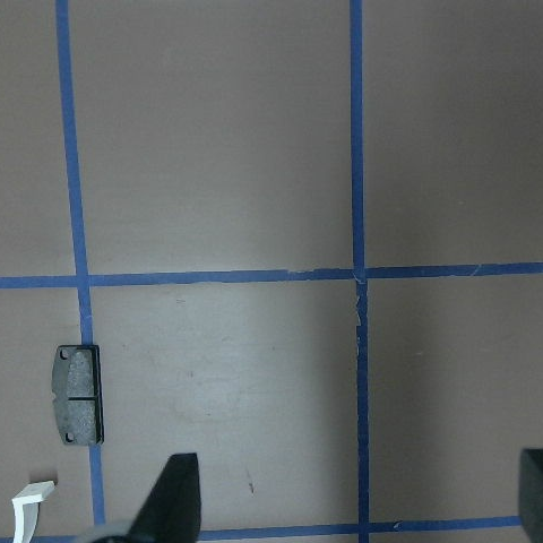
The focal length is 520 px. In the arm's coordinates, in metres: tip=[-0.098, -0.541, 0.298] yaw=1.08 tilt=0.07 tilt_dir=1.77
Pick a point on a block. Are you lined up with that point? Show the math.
Block: pixel (78, 394)
Where the gripper would land: (314, 314)
Offset right in the image: about -0.206 m
Offset up in the image: about -0.065 m
Image right, in the arm's axes = (cos(yaw), sin(yaw)) = (cos(1.08), sin(1.08)) = (0.471, 0.882)
Image up, in the arm's axes = (-sin(yaw), cos(yaw)) = (-0.882, 0.471)
Move = offset right * image right + offset up * image up = -0.206 * (0.471, 0.882) + (-0.065) * (-0.882, 0.471) = (-0.040, -0.212) m
New position = tip + move = (-0.098, -0.541) + (-0.040, -0.212) = (-0.138, -0.753) m
Length of the move = sqrt((-0.040)^2 + (-0.212)^2) = 0.216 m
Lined up (within 0.02 m)? 0.216 >= 0.02, so no
